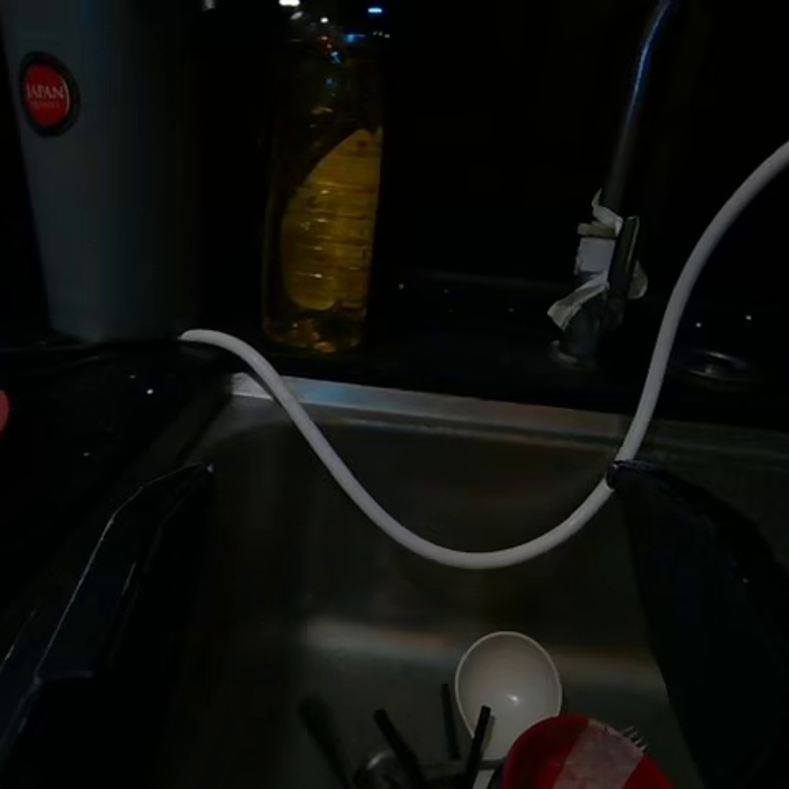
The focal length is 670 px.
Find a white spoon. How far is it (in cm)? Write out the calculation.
Position in the image: (510, 674)
Edges: (461, 715), (553, 663)
Span in the image = √((553 - 461)² + (715 - 663)²) = 106 px
Physical span ≈ 7.5 cm
Distance from the camera = focal length × physical span / span in the image = 670 × 7.5 / 106 = 47.4 cm
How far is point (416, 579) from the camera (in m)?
0.503
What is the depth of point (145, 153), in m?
0.439
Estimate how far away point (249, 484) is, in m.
0.447
